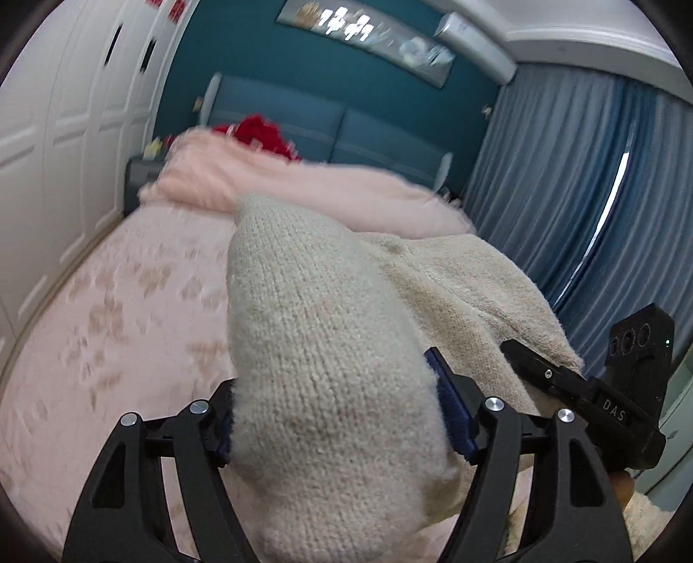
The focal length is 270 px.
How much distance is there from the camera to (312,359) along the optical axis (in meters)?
0.077

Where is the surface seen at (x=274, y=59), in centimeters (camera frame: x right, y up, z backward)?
(-49.7, 155.3, -133.7)

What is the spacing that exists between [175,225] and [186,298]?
0.363 meters

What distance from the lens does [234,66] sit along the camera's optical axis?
128.3 cm

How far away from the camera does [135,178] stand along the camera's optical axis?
1267 mm

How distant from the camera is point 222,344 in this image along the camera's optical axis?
438 mm

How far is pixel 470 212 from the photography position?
228.0 cm

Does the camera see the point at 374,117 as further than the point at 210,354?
Yes

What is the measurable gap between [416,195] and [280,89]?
1.176 meters

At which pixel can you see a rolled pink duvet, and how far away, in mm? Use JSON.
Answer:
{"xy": [303, 186], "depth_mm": 1009}

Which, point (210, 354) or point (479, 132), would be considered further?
point (479, 132)

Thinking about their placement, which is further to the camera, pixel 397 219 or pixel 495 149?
pixel 495 149

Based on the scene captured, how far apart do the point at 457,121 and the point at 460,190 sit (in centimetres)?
69.9

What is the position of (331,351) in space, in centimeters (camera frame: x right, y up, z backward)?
(-0.4, -2.1, -7.9)

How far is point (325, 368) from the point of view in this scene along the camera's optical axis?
75 millimetres

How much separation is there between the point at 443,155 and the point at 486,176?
471 mm

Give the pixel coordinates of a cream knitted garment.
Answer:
(312, 312)

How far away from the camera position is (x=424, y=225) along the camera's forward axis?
1.415 m

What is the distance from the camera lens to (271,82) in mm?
1425
